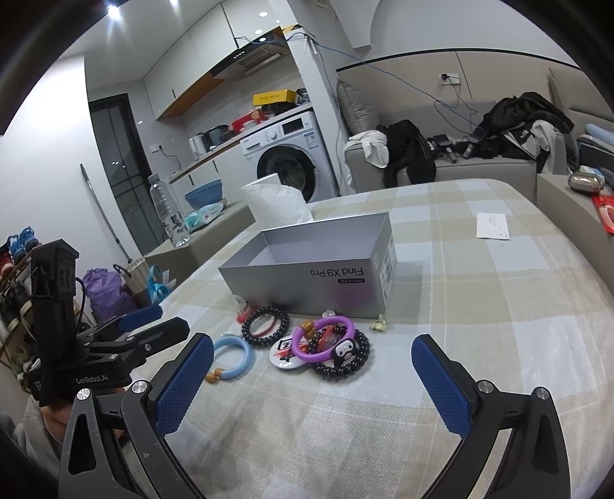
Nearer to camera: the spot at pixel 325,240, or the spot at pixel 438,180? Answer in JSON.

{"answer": "spot at pixel 325,240"}

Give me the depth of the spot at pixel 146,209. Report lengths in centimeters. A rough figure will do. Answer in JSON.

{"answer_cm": 193}

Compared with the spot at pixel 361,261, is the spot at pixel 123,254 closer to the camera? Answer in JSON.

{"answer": false}

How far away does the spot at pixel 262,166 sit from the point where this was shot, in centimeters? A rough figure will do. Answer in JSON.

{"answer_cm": 154}

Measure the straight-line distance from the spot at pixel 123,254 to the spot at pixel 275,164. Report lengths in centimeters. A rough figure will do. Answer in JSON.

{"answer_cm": 123}

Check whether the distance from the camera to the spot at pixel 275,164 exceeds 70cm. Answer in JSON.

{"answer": true}

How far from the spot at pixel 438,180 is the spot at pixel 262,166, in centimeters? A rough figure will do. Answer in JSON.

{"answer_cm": 115}

